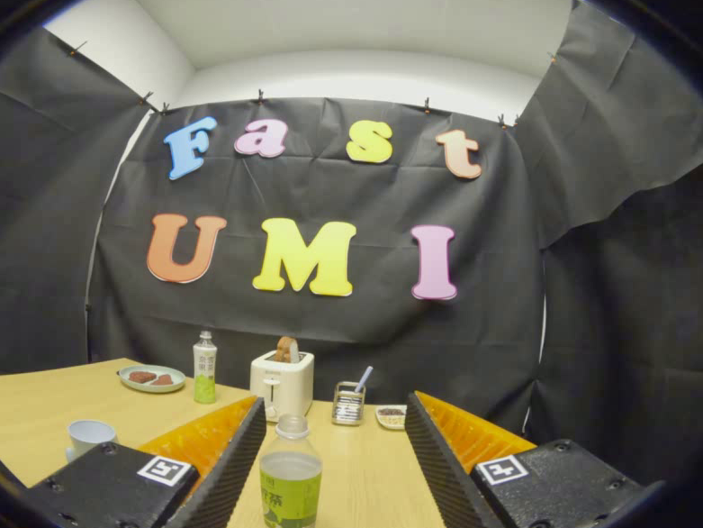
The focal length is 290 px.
Camera-wise, the spot at pixel (230, 278) or the spot at pixel (411, 460), which is closer? Use a full sentence.
Answer: Depth-wise, of the spot at pixel (230, 278) and the spot at pixel (411, 460), the nearer is the spot at pixel (411, 460).
distance from camera to the spot at pixel (539, 159), in metres? Use a full sentence.
Answer: Relative to the camera, the spot at pixel (539, 159) sits at a depth of 0.898 m.
what depth is the spot at pixel (164, 394) at
Use metres. Use a full sentence.
Answer: Relative to the camera, the spot at pixel (164, 394) sits at a depth of 0.576 m.
